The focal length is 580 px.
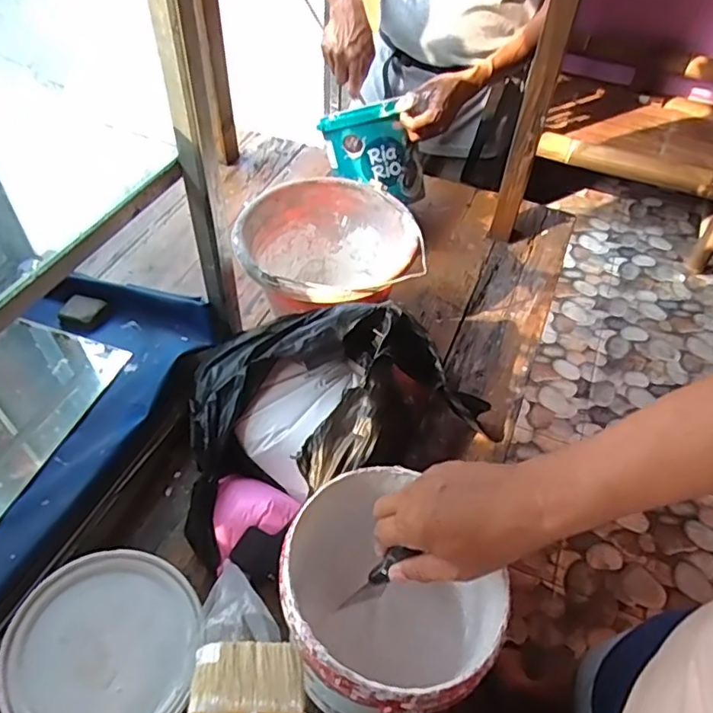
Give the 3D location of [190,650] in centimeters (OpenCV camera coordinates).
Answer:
(-16.2, 28.7, 56.3)

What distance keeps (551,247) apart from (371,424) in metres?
0.581

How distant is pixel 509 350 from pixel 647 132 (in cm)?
172.6

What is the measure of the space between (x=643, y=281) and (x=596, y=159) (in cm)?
46.7

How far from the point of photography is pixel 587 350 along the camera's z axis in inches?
72.65

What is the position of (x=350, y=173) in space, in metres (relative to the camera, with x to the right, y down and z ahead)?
(-0.011, -0.300, 0.945)

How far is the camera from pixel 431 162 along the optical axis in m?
1.210

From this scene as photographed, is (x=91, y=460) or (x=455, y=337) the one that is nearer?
(x=91, y=460)

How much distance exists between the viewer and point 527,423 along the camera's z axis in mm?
1642

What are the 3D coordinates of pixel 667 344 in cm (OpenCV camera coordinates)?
(101.2, -3.8, 189.0)

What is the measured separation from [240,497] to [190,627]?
0.133 m

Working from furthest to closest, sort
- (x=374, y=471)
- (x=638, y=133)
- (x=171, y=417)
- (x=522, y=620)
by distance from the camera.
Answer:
(x=638, y=133) → (x=522, y=620) → (x=171, y=417) → (x=374, y=471)

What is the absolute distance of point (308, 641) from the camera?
1.365 feet

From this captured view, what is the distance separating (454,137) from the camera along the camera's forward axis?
45.78 inches

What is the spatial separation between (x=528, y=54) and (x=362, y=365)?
60.3cm

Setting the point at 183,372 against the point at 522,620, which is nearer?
the point at 183,372

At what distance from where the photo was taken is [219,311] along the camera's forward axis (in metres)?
0.739

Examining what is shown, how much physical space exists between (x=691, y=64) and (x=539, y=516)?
8.149 feet

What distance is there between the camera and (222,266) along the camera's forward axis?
0.697m

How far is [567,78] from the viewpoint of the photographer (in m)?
2.283

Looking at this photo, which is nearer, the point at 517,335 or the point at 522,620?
the point at 517,335

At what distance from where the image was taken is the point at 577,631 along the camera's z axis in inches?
49.66

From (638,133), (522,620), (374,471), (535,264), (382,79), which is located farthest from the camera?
(638,133)
